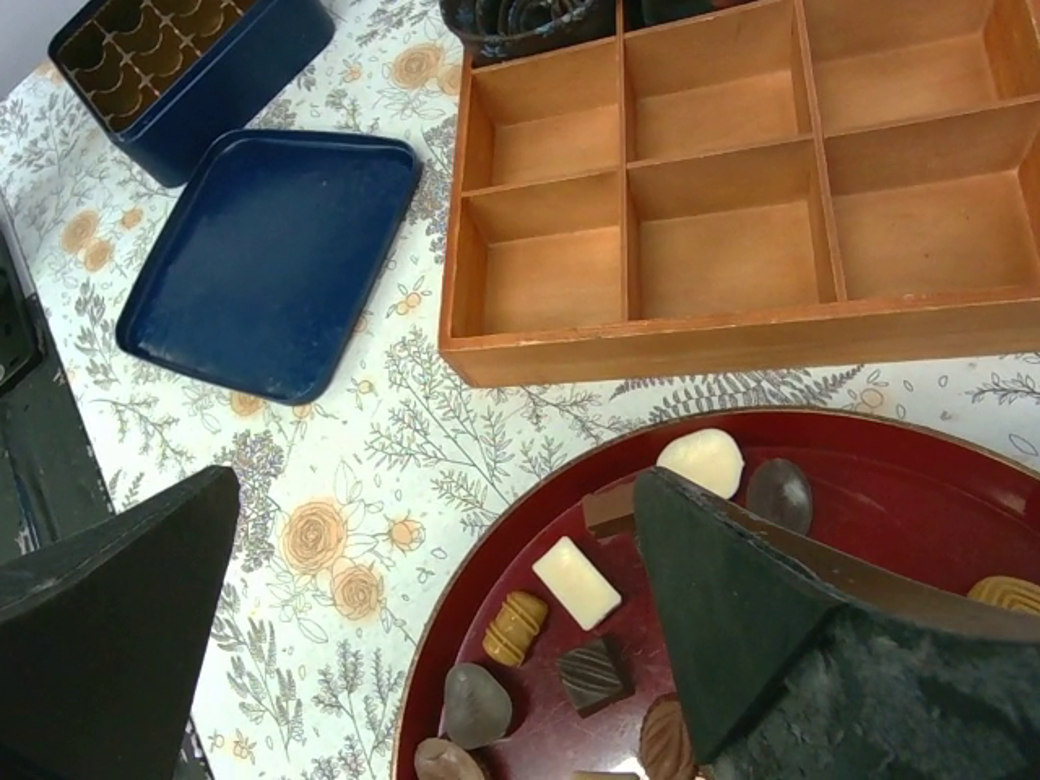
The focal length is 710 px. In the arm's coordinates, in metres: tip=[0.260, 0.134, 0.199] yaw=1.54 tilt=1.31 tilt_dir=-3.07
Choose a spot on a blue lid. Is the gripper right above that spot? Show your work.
Blue lid: pixel (277, 236)
Spot straight below the gripper: (591, 597)
Offset right in the picture ≈ -0.191 m
Offset up in the picture ≈ 0.248 m
Picture right, in the arm's axes = (cos(yaw), sin(yaw)) = (cos(1.54), sin(1.54)) = (0.031, 1.000)
Picture up, in the arm's axes = (-sin(yaw), cos(yaw)) = (-1.000, 0.031)
Move = offset right × picture right + offset up × picture up = -0.191 × (0.031, 1.000) + 0.248 × (-1.000, 0.031) = (-0.254, -0.183) m
Target = tip + move = (0.260, 0.134) + (-0.254, -0.183) = (0.006, -0.049) m
Length of the move = √((-0.254)² + (-0.183)²) = 0.313 m
Lined up (within 0.02 m)? 0.313 ≥ 0.02, so no
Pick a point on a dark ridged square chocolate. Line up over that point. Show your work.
Dark ridged square chocolate: pixel (597, 683)
Spot straight below the gripper: (591, 597)
Offset right in the picture ≈ -0.001 m
Offset up in the picture ≈ -0.034 m
Picture right, in the arm's axes = (cos(yaw), sin(yaw)) = (cos(1.54), sin(1.54)) = (0.031, 1.000)
Picture up, in the arm's axes = (-sin(yaw), cos(yaw)) = (-1.000, 0.031)
Move = offset right × picture right + offset up × picture up = -0.001 × (0.031, 1.000) + (-0.034) × (-1.000, 0.031) = (0.034, -0.002) m
Target = tip + move = (0.260, 0.134) + (0.034, -0.002) = (0.294, 0.132) m
Length of the move = √(0.034² + (-0.002)²) = 0.034 m
Lined up before the move (within 0.02 m)? 0.034 ≥ 0.02, so no
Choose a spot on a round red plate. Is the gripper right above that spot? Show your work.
Round red plate: pixel (931, 507)
Spot straight below the gripper: (591, 597)
Offset right in the picture ≈ 0.134 m
Offset up in the picture ≈ 0.027 m
Picture right, in the arm's axes = (cos(yaw), sin(yaw)) = (cos(1.54), sin(1.54)) = (0.031, 1.000)
Picture up, in the arm's axes = (-sin(yaw), cos(yaw)) = (-1.000, 0.031)
Move = offset right × picture right + offset up × picture up = 0.134 × (0.031, 1.000) + 0.027 × (-1.000, 0.031) = (-0.023, 0.135) m
Target = tip + move = (0.260, 0.134) + (-0.023, 0.135) = (0.237, 0.269) m
Length of the move = √((-0.023)² + 0.135²) = 0.137 m
Lined up (within 0.02 m)? 0.137 ≥ 0.02, so no
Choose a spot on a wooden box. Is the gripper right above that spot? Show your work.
Wooden box: pixel (779, 182)
Spot straight below the gripper: (591, 597)
Offset right in the picture ≈ 0.107 m
Offset up in the picture ≈ 0.183 m
Picture right, in the arm's axes = (cos(yaw), sin(yaw)) = (cos(1.54), sin(1.54)) = (0.031, 1.000)
Picture up, in the arm's axes = (-sin(yaw), cos(yaw)) = (-1.000, 0.031)
Move = offset right × picture right + offset up × picture up = 0.107 × (0.031, 1.000) + 0.183 × (-1.000, 0.031) = (-0.180, 0.113) m
Target = tip + move = (0.260, 0.134) + (-0.180, 0.113) = (0.080, 0.247) m
Length of the move = √((-0.180)² + 0.113²) = 0.213 m
Lined up (within 0.02 m)? 0.213 ≥ 0.02, so no
